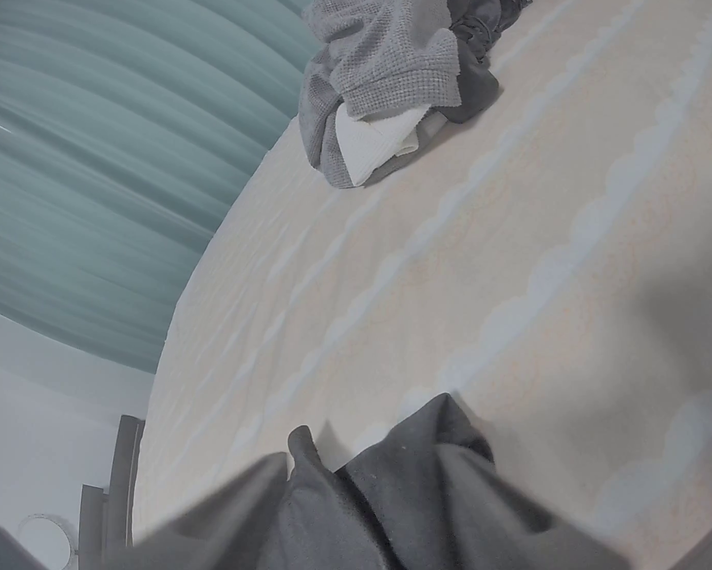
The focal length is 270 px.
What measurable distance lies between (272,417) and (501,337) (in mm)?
176

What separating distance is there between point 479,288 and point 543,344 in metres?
0.039

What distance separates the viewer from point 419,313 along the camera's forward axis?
136 millimetres

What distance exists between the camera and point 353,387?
14.4 centimetres

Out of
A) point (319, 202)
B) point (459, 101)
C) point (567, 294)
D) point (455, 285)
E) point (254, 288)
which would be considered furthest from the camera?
point (254, 288)

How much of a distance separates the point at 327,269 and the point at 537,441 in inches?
7.29

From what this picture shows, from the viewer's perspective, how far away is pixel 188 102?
3.102 ft

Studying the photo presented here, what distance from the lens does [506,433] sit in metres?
0.081

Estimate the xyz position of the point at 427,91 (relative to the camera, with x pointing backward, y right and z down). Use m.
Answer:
(-0.144, 0.043, -0.119)

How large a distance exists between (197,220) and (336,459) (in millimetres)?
1554

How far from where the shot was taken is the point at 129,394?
5.747 feet

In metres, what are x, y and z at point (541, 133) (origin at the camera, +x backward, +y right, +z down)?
(-0.125, 0.105, -0.089)

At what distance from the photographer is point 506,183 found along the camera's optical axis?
0.130m

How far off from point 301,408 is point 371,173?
0.197 m

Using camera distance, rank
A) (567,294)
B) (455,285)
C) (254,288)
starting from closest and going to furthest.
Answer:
1. (567,294)
2. (455,285)
3. (254,288)

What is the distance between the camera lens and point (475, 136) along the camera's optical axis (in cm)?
16.4

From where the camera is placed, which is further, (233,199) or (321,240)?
(233,199)

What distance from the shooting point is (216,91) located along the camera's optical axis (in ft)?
3.150

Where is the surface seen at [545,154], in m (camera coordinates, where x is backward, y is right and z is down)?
(-0.118, 0.100, -0.072)

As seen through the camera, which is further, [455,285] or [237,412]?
[237,412]

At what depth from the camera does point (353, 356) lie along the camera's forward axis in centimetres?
15.5

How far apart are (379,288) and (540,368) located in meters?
0.102

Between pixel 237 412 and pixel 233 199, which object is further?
pixel 233 199
